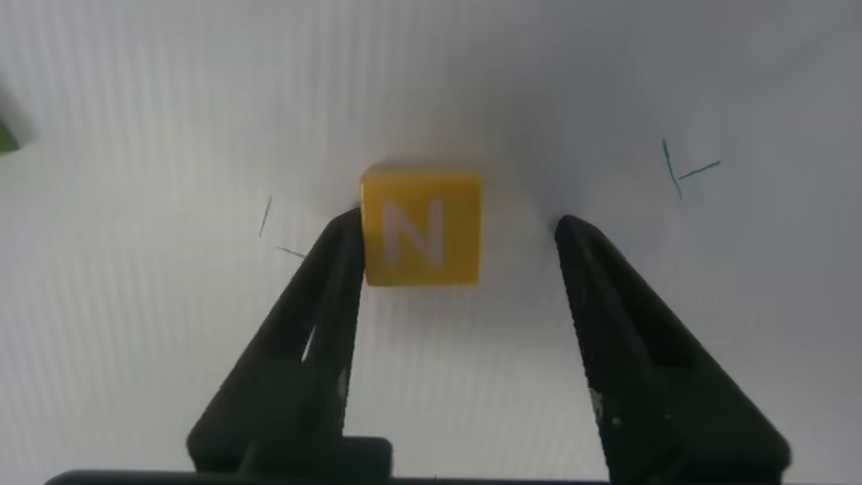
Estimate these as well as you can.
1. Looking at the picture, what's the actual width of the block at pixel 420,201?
0.031 m
